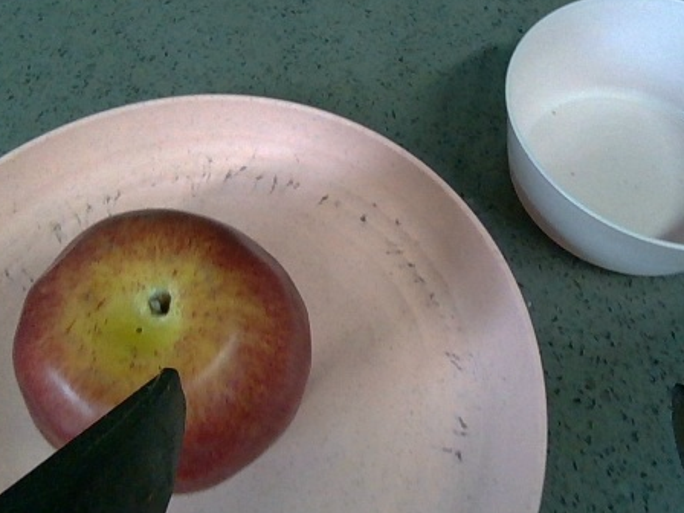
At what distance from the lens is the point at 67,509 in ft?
0.231

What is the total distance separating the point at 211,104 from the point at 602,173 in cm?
16.5

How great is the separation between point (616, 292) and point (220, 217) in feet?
0.519

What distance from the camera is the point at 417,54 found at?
11.67 inches

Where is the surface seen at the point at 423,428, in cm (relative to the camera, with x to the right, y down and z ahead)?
(2.8, 5.8, 20.3)

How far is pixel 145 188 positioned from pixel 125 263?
10.7cm

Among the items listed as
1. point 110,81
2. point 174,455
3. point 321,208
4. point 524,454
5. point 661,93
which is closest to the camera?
point 174,455

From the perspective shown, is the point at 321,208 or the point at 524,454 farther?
the point at 321,208

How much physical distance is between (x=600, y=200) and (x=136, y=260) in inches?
7.37

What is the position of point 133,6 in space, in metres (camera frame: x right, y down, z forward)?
(-0.106, -0.127, 0.316)

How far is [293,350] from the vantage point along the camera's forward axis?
16.5cm

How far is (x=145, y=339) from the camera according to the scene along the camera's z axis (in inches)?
5.77

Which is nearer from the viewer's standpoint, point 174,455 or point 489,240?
point 174,455

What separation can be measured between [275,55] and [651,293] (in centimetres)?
20.0

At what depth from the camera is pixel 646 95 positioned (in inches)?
10.71

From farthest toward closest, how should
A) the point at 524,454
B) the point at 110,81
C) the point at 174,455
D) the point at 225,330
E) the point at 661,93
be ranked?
the point at 110,81, the point at 661,93, the point at 524,454, the point at 225,330, the point at 174,455

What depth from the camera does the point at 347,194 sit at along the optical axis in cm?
24.4

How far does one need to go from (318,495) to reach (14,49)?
0.255 metres

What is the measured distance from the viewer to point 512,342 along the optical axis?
7.69 inches

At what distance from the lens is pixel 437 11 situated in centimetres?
31.2

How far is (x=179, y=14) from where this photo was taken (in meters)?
0.313

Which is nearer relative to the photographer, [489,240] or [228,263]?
[228,263]

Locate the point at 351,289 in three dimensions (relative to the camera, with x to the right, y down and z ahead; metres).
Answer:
(0.004, 0.012, 0.230)
